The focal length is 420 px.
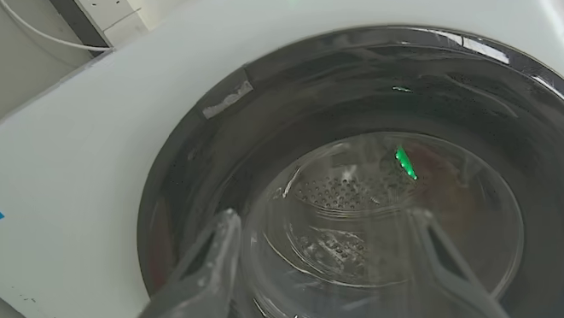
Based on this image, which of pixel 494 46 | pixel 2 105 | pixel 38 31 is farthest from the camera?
pixel 38 31

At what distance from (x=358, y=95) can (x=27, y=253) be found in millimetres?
437

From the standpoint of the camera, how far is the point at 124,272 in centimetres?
51.1

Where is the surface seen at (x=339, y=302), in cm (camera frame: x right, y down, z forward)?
(7.5, 18.9, 53.5)

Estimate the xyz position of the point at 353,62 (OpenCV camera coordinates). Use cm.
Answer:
(5.8, -7.7, 34.0)

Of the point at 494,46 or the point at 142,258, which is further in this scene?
the point at 142,258

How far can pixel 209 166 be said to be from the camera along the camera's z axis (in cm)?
39.2

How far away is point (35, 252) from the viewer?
20.47 inches

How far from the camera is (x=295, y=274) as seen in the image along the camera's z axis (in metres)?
0.515

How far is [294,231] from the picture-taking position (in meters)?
0.497

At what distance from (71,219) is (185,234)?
150 millimetres

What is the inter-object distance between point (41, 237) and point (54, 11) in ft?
2.251

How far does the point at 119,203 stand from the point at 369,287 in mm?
318

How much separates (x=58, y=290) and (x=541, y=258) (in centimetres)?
57.6

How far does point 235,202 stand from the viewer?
41.3 centimetres

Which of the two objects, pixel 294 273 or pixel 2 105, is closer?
pixel 294 273

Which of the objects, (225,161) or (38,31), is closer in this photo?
(225,161)

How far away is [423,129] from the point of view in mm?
368

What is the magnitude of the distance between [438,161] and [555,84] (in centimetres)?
12.5

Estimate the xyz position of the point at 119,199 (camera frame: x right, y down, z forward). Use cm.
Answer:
(-17.0, 4.4, 46.2)

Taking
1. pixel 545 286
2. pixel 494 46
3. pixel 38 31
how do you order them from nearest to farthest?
pixel 494 46
pixel 545 286
pixel 38 31

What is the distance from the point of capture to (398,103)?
1.166ft

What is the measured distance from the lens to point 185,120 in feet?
1.255
